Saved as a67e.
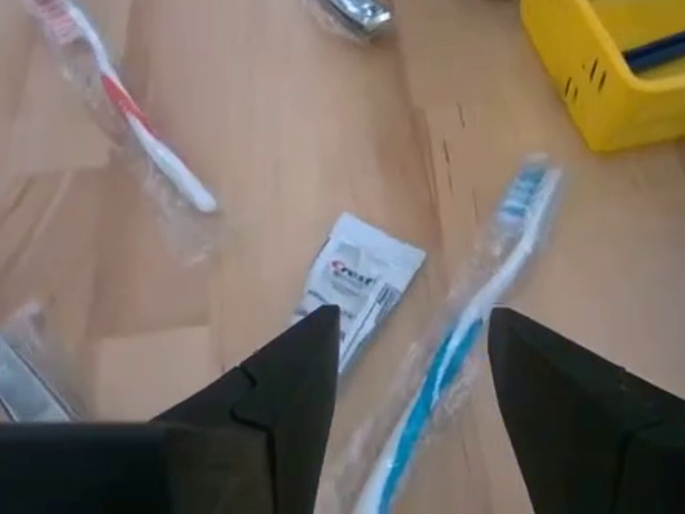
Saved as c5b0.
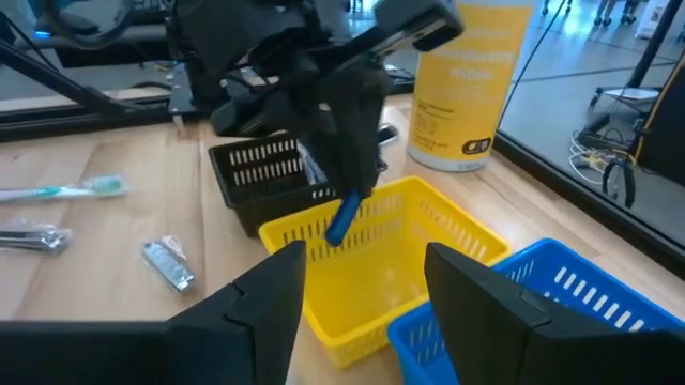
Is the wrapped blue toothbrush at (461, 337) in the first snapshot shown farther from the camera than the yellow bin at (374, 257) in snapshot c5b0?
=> no
